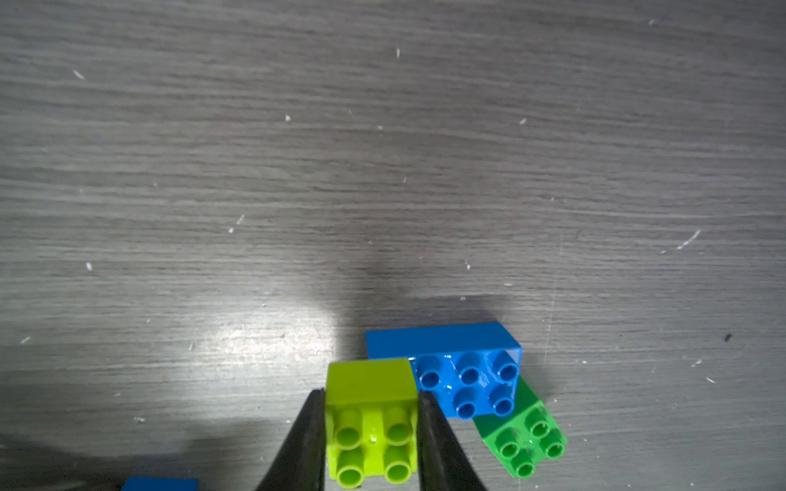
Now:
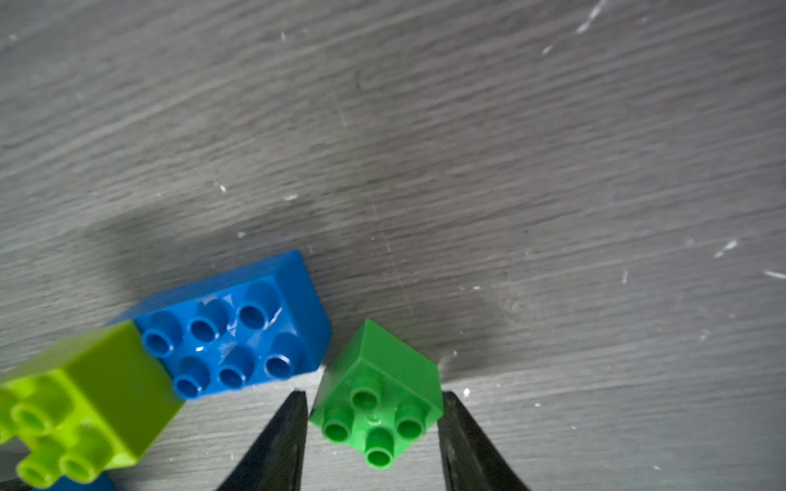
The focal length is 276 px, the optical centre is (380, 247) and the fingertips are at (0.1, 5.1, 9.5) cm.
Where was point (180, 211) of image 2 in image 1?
[429, 272]
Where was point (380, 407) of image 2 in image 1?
[544, 435]
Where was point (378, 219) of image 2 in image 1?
[551, 310]
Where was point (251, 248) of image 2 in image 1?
[465, 308]
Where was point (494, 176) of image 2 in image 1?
[618, 303]
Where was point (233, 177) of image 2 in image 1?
[479, 262]
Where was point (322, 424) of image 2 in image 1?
[502, 444]
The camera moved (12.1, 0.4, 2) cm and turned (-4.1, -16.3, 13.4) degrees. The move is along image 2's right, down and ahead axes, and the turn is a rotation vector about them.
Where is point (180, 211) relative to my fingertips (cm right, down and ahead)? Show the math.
In image 1: (429, 272)
Lens distortion: small
With the camera's turn undone = (429, 272) rotated by (4.1, 16.3, -13.4) degrees = (519, 231)
Disparity in x = 519 - 180 = 339 px
Pixels from centre = 519 - 380 = 139 px
Depth = (focal length * move right - pixels from centre * move ahead) / disparity = (276 * 12.1 - 139 * 2) / 339 = (3339.6 - 278) / 339 = 3061.6 / 339 = 9.0 cm
Right of the camera = (x - centre x) * depth / focal length = (180 - 380) * 9.0 / 276 = -6.5 cm
Down from the camera = (y - centre y) * depth / focal length = (211 - 247) * 9.0 / 276 = -1.2 cm
From the fingertips = (right, down, depth) - fingertips = (-6.5, -1.2, 9.0) - (0.1, 5.1, 9.5) = (-6.6, -6.3, -0.5) cm
If I closed now, would that point be between the fingertips? no
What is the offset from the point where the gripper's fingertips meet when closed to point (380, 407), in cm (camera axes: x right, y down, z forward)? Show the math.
In image 1: (544, 435)
Lens distortion: small
With the camera's turn undone = (544, 435) rotated by (4.1, 16.3, -13.4) degrees = (715, 393)
Disparity in x = 715 - 380 = 335 px
Pixels from centre = 715 - 380 = 335 px
Depth = (focal length * move right - pixels from centre * move ahead) / disparity = (276 * 12.1 - 335 * 2) / 335 = (3339.6 - 670) / 335 = 2669.6 / 335 = 8.0 cm
Right of the camera ≈ 0.0 cm
Down from the camera ≈ 4.3 cm
From the fingertips = (right, down, depth) - fingertips = (0.0, 4.3, 8.0) - (0.1, 5.1, 9.5) = (-0.1, -0.8, -1.5) cm
If I closed now, would that point be between the fingertips? maybe
